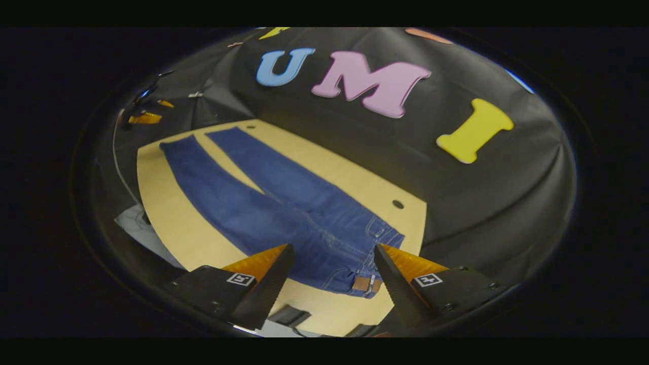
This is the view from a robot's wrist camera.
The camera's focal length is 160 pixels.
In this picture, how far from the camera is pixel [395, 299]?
73 mm.
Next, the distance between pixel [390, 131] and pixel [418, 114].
133 mm.
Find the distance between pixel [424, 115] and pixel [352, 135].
297 mm.
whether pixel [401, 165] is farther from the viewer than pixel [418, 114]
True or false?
True.
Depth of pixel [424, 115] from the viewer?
334 mm.
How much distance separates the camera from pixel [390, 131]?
444 mm.
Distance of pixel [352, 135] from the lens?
542 mm.
